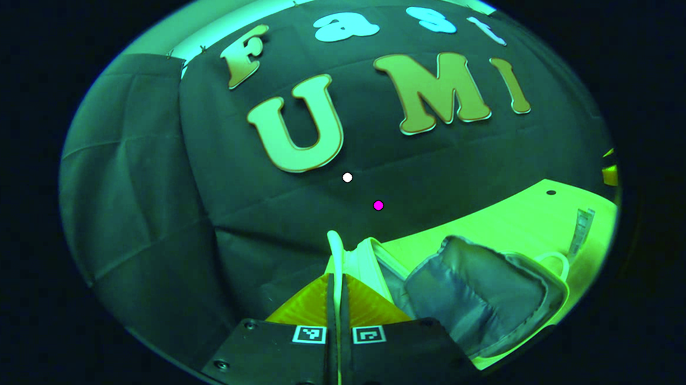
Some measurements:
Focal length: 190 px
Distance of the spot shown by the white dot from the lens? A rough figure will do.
Roughly 65 centimetres from the viewpoint.
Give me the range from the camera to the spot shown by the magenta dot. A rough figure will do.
Maybe 68 centimetres.
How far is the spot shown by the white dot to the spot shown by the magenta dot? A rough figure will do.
About 16 centimetres.
